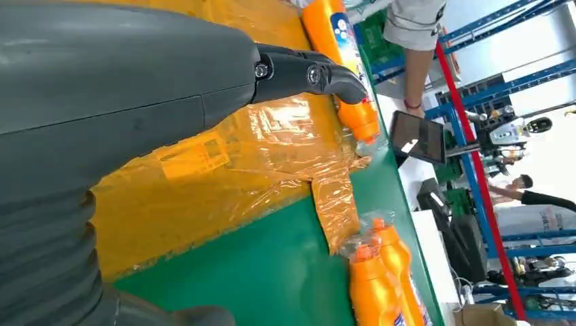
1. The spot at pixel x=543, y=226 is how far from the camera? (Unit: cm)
I'd say 202.6cm.
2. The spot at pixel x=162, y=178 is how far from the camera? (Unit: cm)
I'd say 26.1cm.
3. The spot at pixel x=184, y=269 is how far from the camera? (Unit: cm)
I'd say 26.0cm.
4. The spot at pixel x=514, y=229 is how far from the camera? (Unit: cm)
I'd say 212.3cm.
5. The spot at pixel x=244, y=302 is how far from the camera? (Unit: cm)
I'd say 30.1cm.
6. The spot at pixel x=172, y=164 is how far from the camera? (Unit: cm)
I'd say 27.1cm.
